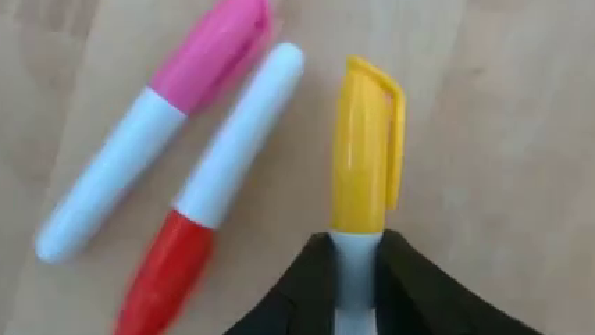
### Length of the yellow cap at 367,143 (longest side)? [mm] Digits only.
34

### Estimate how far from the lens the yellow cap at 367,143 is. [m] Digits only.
0.091

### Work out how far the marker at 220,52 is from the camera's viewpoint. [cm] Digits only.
11.5

